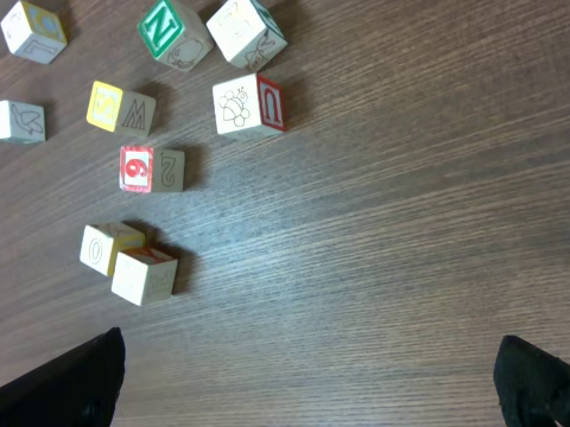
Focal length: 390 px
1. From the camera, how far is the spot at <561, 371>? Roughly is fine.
~7cm
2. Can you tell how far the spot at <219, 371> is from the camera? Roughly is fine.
~28cm
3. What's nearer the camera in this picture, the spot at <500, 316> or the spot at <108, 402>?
the spot at <108, 402>
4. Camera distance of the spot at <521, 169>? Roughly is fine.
~18cm
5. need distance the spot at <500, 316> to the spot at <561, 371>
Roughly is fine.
~14cm
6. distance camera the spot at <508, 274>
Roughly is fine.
~19cm
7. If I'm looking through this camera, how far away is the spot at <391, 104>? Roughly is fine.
~21cm
